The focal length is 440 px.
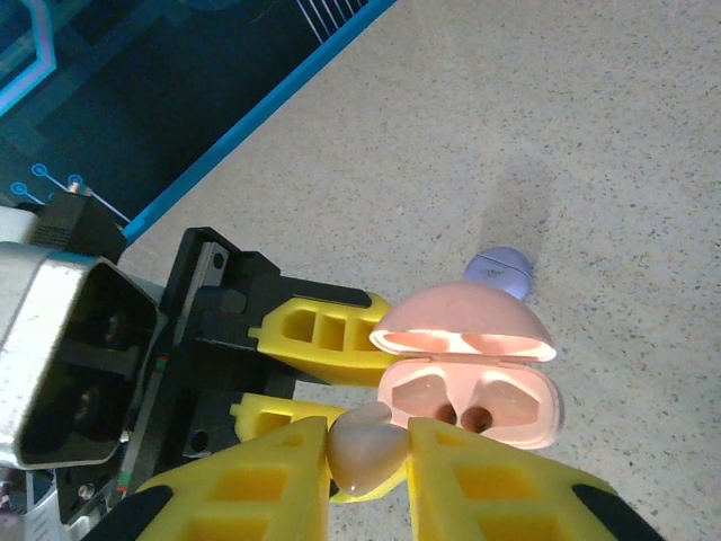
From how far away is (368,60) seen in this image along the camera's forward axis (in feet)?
2.023

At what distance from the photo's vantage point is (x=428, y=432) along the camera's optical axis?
8.1 cm

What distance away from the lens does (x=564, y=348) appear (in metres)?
0.289

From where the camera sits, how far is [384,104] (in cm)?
53.9

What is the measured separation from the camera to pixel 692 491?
0.733ft

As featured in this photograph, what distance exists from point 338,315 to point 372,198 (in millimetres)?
328

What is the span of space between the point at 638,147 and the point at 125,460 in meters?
0.394

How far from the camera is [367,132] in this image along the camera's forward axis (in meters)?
0.522

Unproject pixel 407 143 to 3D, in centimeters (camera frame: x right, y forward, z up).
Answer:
(4.9, 47.8, 14.2)

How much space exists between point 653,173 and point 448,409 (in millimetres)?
308

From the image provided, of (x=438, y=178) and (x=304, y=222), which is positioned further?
(x=304, y=222)

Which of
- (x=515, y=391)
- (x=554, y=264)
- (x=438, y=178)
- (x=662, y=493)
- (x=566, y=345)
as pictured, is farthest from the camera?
(x=438, y=178)

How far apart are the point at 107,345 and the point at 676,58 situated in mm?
476

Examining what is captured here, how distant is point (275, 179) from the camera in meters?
0.556

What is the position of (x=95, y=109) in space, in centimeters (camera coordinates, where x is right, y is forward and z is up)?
(-37.0, 60.6, 22.9)

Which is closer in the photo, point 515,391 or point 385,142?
point 515,391

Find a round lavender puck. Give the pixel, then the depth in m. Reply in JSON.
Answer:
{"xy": [500, 271], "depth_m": 0.317}

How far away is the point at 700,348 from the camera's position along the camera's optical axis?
0.255 m
